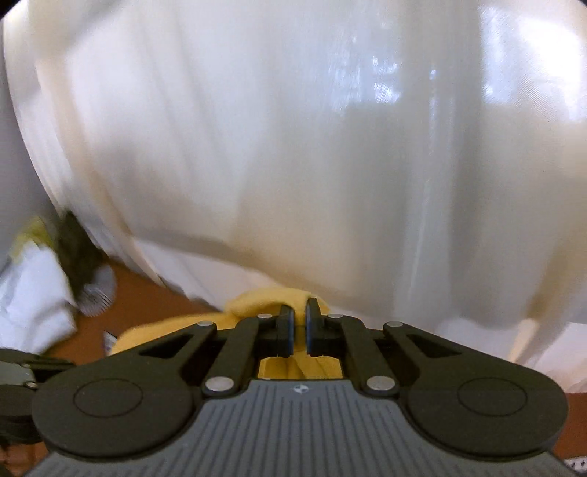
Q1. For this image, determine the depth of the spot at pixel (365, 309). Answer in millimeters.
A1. about 295 mm

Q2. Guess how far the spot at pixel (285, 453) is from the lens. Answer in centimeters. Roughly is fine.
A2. about 4 cm

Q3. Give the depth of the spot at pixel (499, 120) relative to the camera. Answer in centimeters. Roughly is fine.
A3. about 14 cm

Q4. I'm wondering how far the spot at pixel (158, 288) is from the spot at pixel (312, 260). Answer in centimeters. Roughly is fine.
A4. about 36 cm

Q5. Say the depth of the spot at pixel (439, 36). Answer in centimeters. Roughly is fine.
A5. about 12 cm

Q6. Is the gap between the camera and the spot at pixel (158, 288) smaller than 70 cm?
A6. yes

